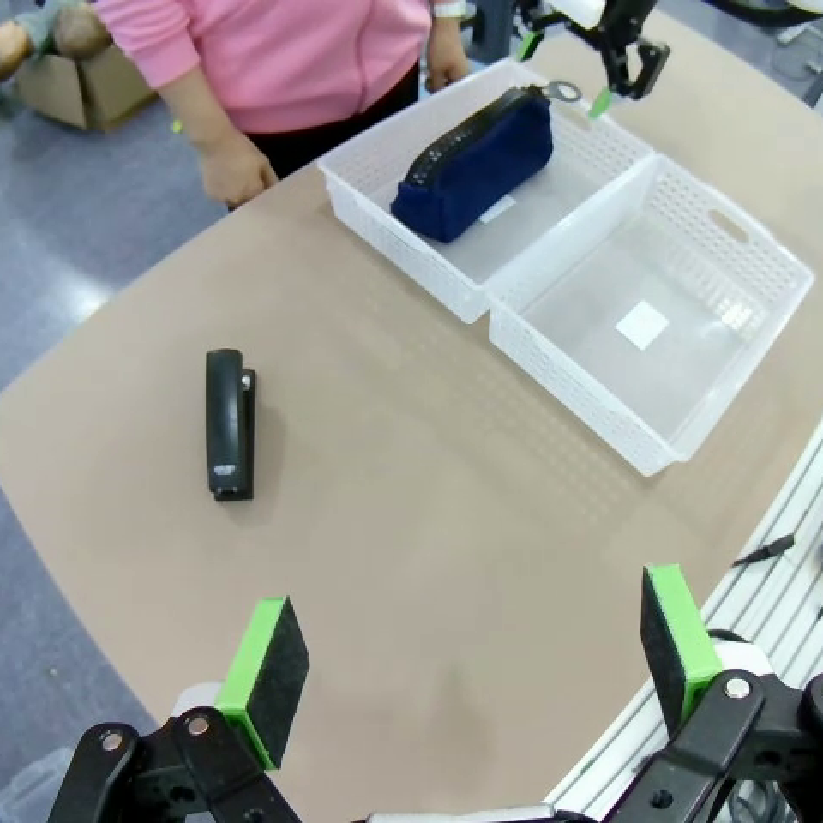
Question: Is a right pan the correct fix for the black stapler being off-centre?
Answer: no

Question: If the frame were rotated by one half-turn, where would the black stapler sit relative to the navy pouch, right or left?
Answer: right

